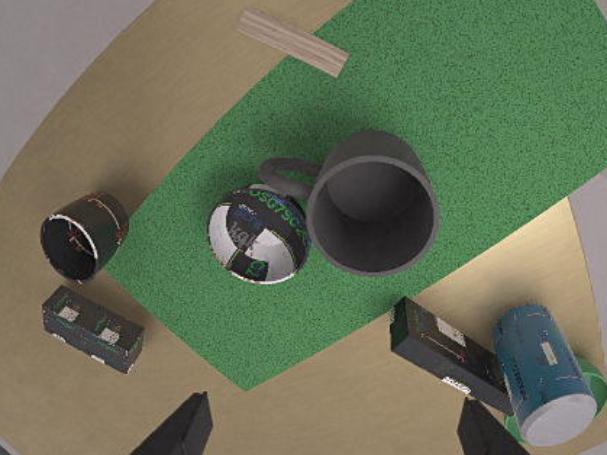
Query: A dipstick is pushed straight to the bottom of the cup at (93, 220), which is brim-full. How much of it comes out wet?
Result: 6 centimeters
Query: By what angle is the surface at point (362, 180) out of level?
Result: 0 degrees
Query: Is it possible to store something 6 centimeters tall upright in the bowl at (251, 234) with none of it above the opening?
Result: No
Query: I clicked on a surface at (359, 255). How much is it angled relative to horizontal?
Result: 90 degrees
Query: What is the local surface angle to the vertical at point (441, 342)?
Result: 0 degrees
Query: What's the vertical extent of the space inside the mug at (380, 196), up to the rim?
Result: 7 centimeters
